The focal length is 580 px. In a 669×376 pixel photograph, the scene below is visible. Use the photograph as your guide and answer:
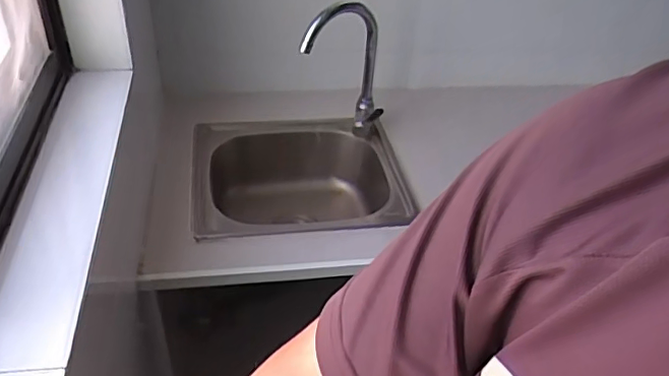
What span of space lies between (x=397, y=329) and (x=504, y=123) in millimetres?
1364

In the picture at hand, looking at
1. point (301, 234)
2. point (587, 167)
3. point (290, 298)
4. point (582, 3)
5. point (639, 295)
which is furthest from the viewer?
point (582, 3)

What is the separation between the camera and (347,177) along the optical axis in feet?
4.64

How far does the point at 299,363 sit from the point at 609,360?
19.7cm

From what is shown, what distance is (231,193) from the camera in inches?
50.29

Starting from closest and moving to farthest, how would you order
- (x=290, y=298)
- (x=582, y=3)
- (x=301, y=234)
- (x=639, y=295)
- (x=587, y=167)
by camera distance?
(x=639, y=295), (x=587, y=167), (x=301, y=234), (x=290, y=298), (x=582, y=3)

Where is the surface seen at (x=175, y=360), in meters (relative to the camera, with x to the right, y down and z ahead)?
(-0.370, 0.401, 1.343)

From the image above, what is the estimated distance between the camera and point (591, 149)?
28.3 centimetres

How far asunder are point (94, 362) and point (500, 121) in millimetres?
1193

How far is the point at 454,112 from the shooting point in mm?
1533

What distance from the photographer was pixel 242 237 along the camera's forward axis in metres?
1.00

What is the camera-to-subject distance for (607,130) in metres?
0.28

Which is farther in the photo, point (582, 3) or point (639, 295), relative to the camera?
point (582, 3)

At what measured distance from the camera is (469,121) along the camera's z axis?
1.56 meters

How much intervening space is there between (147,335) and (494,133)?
1041mm

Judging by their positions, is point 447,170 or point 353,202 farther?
point 447,170

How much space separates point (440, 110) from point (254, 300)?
2.202 ft

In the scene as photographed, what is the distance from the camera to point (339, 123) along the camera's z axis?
4.447ft

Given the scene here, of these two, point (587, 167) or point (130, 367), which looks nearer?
point (587, 167)

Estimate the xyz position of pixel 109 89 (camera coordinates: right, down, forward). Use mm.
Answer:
(-374, -163, 959)

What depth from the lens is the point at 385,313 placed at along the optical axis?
14.07 inches

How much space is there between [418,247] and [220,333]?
3.678 feet

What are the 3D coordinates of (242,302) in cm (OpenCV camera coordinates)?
(-21.5, 26.7, 134.6)
